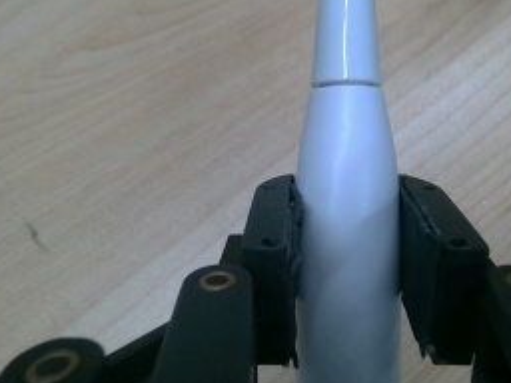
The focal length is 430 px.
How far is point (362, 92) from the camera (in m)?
0.09
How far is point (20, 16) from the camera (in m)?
0.21
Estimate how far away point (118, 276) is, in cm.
18.1
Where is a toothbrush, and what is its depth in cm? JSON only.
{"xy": [348, 188], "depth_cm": 9.1}
